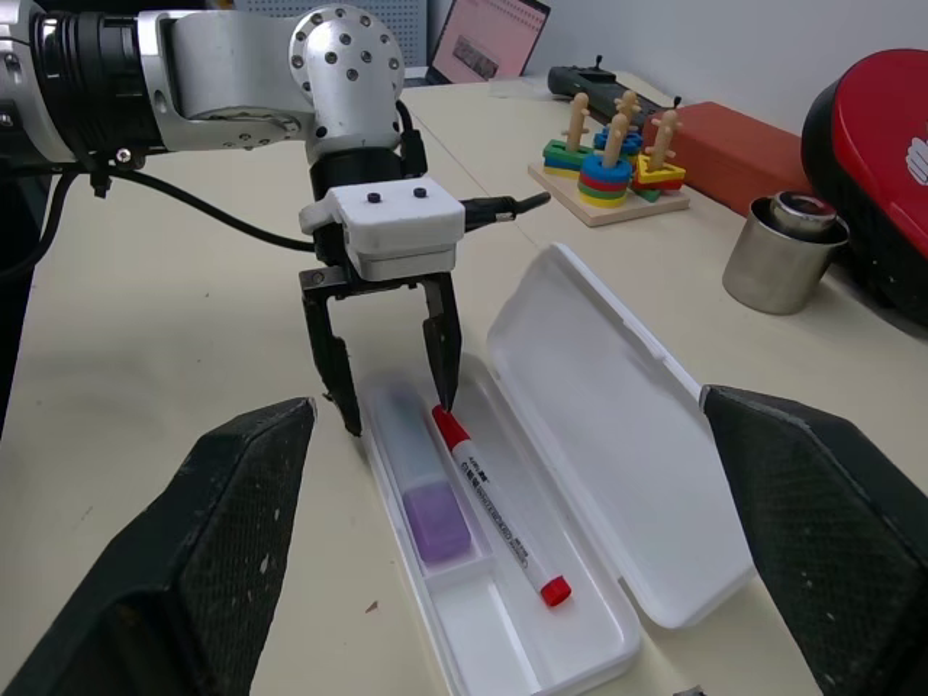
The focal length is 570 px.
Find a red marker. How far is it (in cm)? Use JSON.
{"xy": [548, 586], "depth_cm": 26.6}
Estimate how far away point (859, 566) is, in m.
0.063
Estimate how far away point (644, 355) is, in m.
0.271
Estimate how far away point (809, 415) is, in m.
0.078
